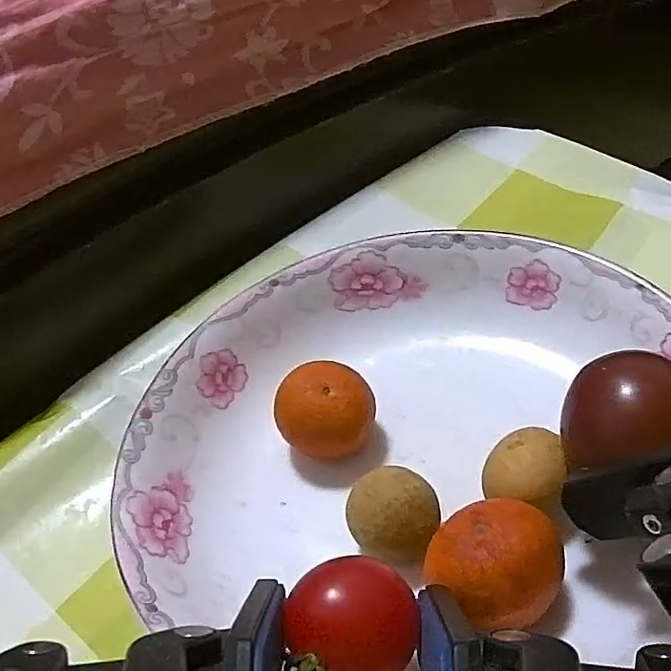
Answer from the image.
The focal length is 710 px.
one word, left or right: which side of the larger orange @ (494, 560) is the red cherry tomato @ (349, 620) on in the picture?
Left
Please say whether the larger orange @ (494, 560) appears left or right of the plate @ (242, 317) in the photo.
Right
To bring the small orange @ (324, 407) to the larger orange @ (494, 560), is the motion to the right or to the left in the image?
Right
